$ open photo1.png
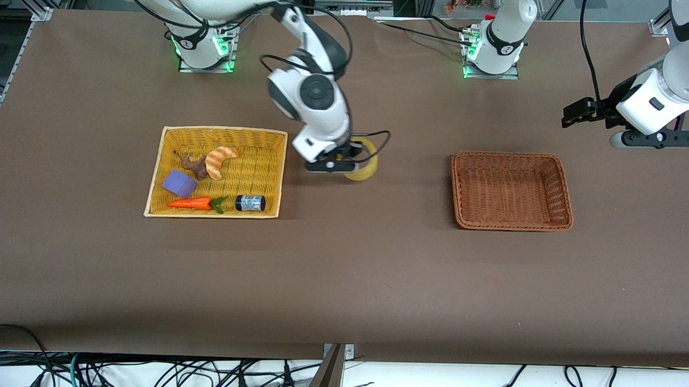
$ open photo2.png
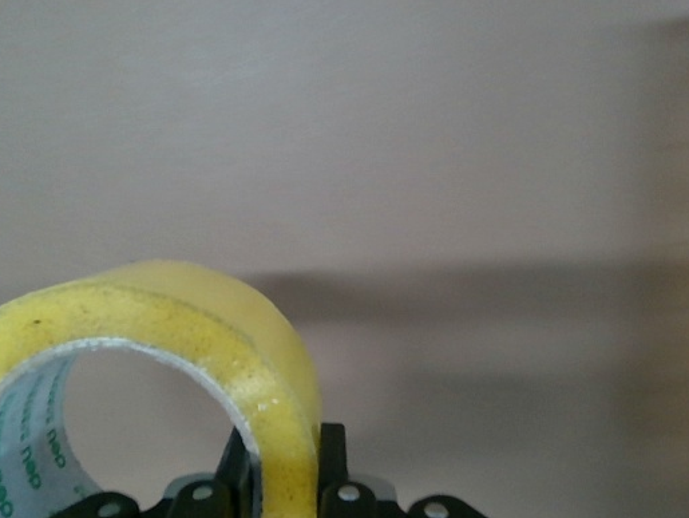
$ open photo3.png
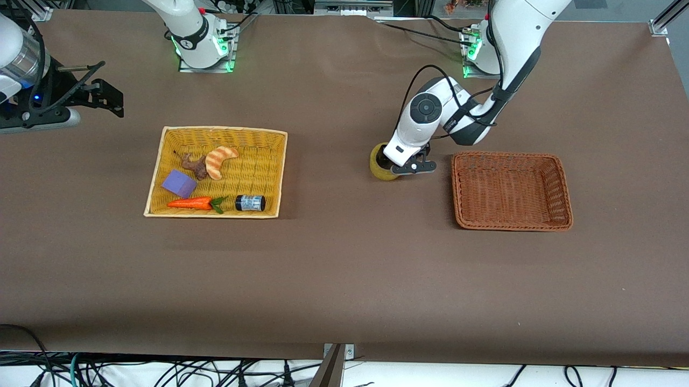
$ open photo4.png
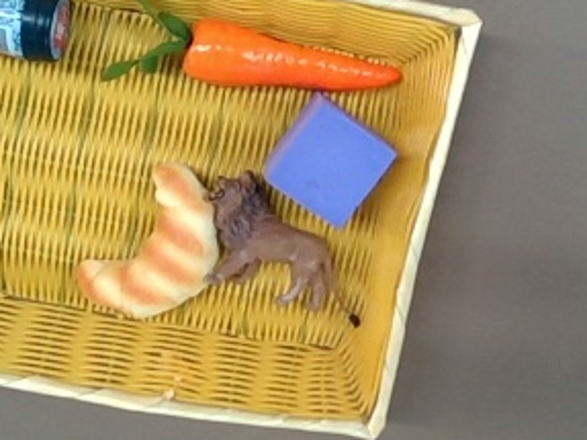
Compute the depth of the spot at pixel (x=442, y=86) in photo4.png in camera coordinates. 49.5 cm
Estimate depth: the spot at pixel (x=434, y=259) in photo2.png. 27.0 cm
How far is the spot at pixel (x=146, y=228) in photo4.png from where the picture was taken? 57.2 cm
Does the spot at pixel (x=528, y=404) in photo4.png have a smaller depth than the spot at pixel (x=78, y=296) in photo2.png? no
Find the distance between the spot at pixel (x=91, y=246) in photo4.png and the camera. 57.7 cm
